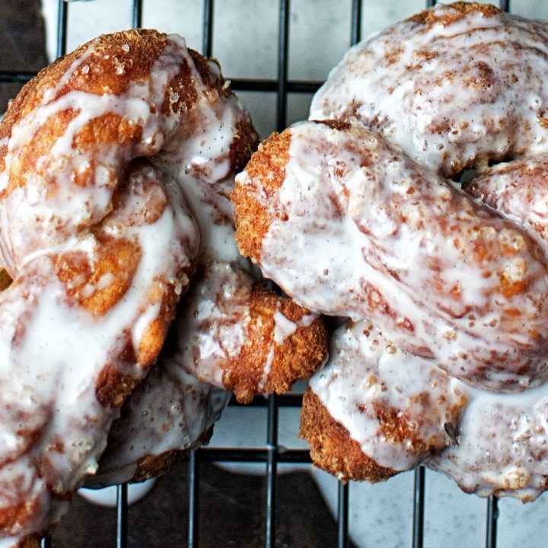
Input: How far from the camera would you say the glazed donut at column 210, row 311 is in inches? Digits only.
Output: 9.1
